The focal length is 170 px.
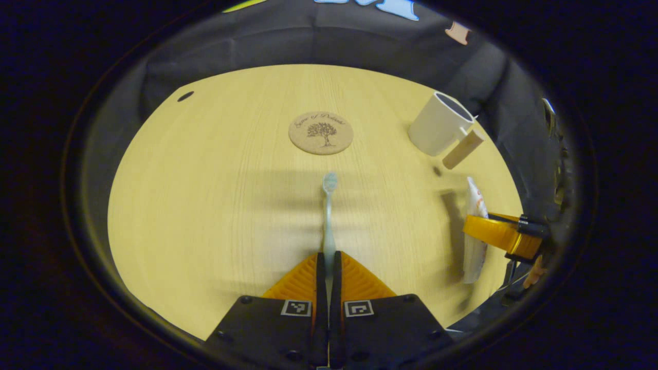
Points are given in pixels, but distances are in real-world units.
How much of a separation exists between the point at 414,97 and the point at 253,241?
546mm

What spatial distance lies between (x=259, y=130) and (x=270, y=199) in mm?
133

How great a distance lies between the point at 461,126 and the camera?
0.169 metres

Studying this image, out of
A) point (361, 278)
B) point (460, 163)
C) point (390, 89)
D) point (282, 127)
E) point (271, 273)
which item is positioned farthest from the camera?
point (390, 89)

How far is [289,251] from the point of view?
0.162 metres

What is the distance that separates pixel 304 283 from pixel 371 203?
13.9 cm

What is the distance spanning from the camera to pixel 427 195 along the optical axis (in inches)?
8.67

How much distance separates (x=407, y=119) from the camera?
0.302 meters

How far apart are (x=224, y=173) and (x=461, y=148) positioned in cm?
33.7

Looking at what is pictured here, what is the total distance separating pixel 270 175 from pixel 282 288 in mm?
154

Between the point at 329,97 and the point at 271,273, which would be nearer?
the point at 271,273

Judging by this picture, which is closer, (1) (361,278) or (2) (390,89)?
(1) (361,278)

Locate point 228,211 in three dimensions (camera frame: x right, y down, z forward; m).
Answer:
(-0.123, 0.034, 0.169)

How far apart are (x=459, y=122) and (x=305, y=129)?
9.59 inches

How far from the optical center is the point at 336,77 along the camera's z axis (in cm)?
35.1

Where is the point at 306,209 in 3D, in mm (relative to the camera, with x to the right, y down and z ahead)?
(-26, 31, 187)

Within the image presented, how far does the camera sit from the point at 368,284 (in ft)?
0.295

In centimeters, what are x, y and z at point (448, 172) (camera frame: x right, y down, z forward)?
(22.6, -3.0, 24.9)

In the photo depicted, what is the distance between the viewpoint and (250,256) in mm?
152

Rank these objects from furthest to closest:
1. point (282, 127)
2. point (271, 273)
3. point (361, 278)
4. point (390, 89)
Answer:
point (390, 89), point (282, 127), point (271, 273), point (361, 278)

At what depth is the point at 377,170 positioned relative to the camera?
0.225m

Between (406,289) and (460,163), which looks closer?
(406,289)

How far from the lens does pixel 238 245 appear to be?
15.4cm
